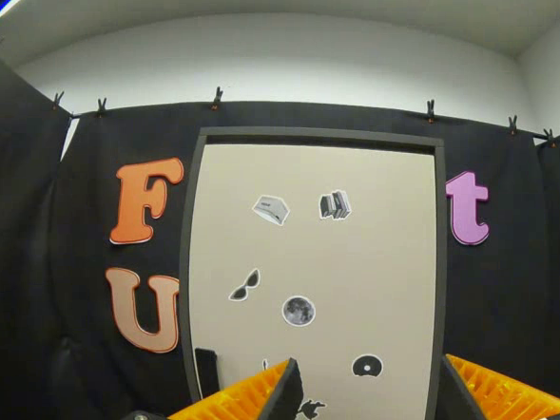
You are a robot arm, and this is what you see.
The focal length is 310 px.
In the depth comparison of the surface at x=328, y=94 and the surface at x=233, y=294, the closer one is the surface at x=233, y=294.
In camera coordinates, the surface at x=154, y=93 has a depth of 144.4 cm.
From the viewpoint of this photo, the cabinet seen at x=315, y=313 is 40.6 cm away.
From where the picture was taken, the surface at x=404, y=63 is about 138.4 cm away.
Straight-line distance, the surface at x=299, y=195 to the cabinet seen at x=315, y=313: 19.6 cm.
Measured in 3D, the distance from the surface at x=154, y=93 to the surface at x=233, y=294 is 147.2 cm.
The distance of the surface at x=328, y=94 from the surface at x=275, y=64 is about 37.5 cm.
Measured from the camera, the surface at x=275, y=64 is 142.6 cm away.
